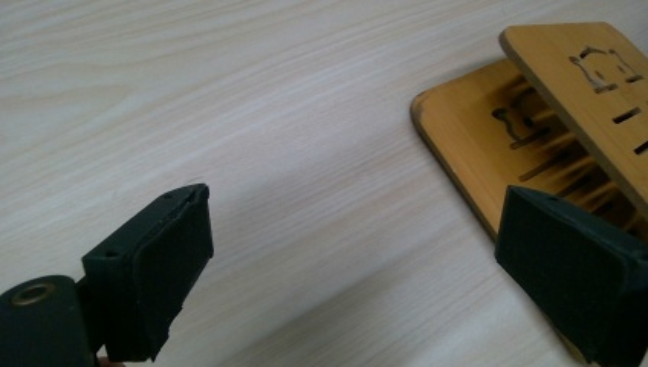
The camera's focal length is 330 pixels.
Which is at less depth: point (58, 129) or point (149, 46)?
A: point (58, 129)
B: point (149, 46)
A
Point (321, 251) is how far from the camera?
A: 14.3 cm
B: 7.8 cm
A
Do you think point (12, 199) or point (560, 306) is closer to the camera?
A: point (560, 306)
B: point (12, 199)
A
What's the z-distance of point (228, 64) from the camera?
A: 8.1 cm
B: 3.8 cm
C: 37.3 cm
D: 17.4 cm
D
